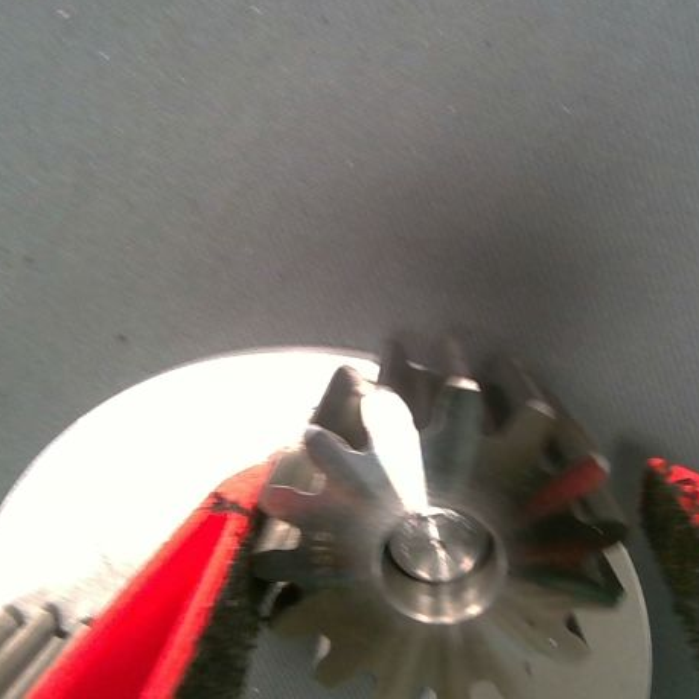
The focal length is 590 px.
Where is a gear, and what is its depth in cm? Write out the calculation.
Pixel: (442, 507)
Opposite edges: (272, 518), (624, 527)
Size in the image = sqrt((624 - 272)^2 + (527 - 518)^2) = 352 px
Physical size: about 4.6 cm
Distance from the camera = focal length * physical size / size in the image = 590 * 4.6 / 352 = 7.7 cm
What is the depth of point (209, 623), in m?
0.066
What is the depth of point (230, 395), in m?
0.107
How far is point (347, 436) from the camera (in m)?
0.078
